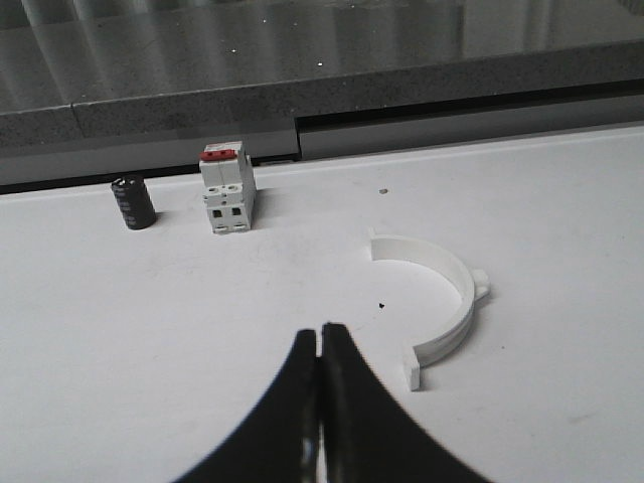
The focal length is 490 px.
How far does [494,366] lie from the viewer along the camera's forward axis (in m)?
0.304

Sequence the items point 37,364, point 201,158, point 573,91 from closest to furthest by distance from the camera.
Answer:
1. point 37,364
2. point 201,158
3. point 573,91

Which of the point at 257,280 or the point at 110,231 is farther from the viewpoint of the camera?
the point at 110,231

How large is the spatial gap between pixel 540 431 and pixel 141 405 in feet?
0.761

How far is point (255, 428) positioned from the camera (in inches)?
2.91

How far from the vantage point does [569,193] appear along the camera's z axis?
0.456 metres

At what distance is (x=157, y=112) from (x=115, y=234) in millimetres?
137

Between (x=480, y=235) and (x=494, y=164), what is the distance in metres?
0.132

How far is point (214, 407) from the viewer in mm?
302

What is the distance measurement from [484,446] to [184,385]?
0.182 m

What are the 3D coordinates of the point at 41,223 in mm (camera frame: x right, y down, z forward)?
(-290, -6, 523)

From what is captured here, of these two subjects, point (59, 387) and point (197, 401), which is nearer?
point (197, 401)

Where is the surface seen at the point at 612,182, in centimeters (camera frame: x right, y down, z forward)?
(27.1, -4.4, 46.2)

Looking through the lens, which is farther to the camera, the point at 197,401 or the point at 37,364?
the point at 37,364

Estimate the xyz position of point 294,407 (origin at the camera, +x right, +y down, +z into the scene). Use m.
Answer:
(-0.004, 0.028, 0.080)

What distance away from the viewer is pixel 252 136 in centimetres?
55.7

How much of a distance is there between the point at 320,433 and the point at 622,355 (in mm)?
277

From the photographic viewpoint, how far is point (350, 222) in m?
0.457

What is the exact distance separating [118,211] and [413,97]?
0.332 meters

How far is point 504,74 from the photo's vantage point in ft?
1.663

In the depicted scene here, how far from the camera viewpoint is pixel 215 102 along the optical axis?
51.9 cm

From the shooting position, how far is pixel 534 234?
0.410 metres

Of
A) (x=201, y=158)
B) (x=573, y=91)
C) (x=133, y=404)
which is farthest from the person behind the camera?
(x=573, y=91)
